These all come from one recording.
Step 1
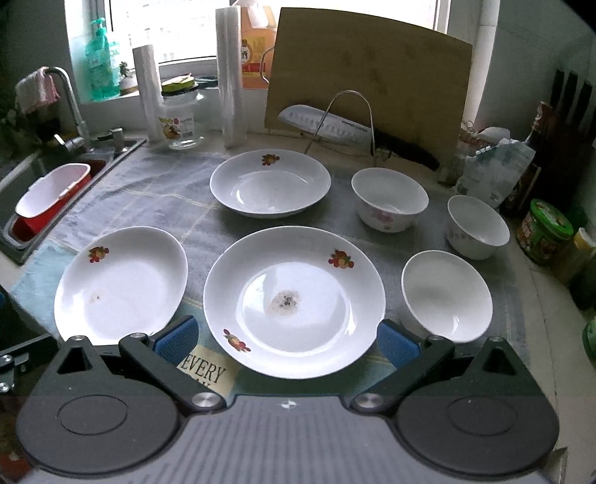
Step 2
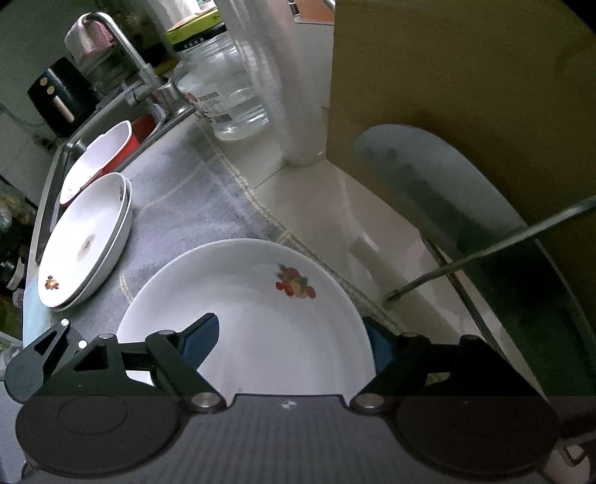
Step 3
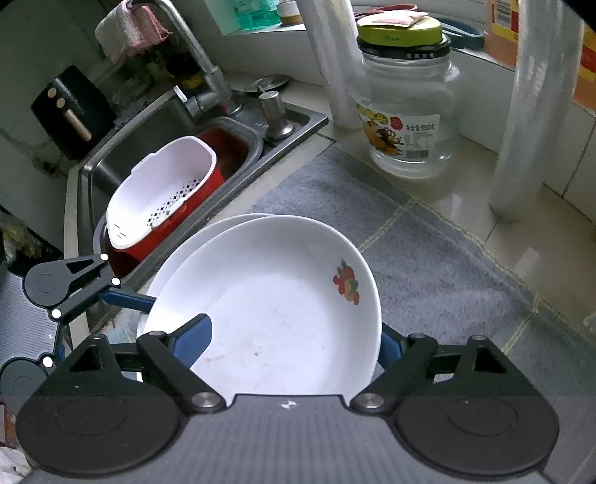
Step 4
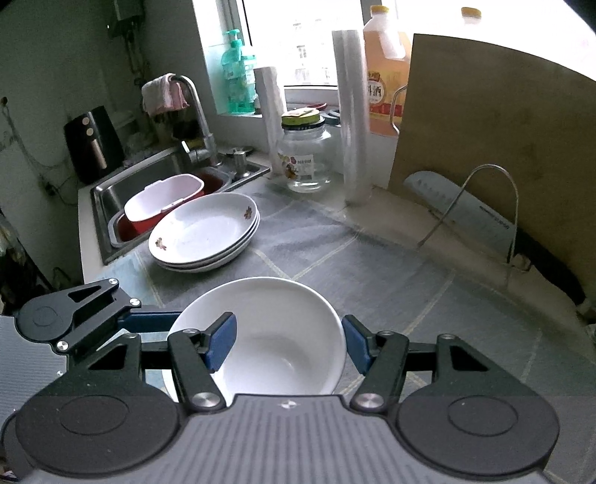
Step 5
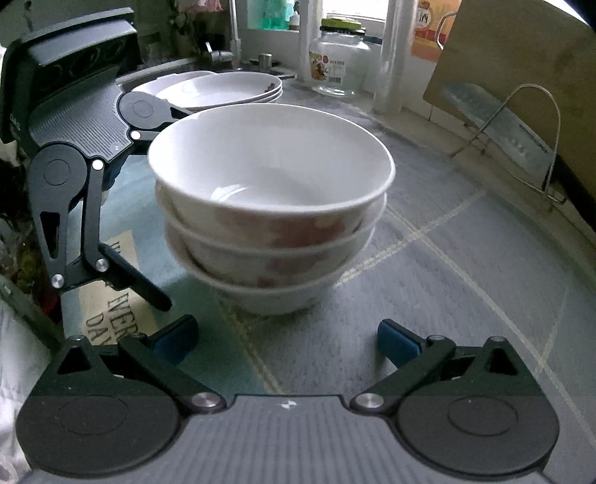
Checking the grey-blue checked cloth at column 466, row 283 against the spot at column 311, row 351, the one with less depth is the spot at column 311, row 351.
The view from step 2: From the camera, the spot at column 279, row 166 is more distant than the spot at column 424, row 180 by 15.2 cm.
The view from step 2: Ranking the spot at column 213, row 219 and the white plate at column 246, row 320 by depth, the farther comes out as the spot at column 213, row 219.
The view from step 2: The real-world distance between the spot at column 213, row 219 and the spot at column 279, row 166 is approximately 7.8 cm.
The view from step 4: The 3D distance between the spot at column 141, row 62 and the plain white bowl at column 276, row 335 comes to 153.0 cm.
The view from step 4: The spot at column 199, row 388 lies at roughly 6.1 cm from the camera.
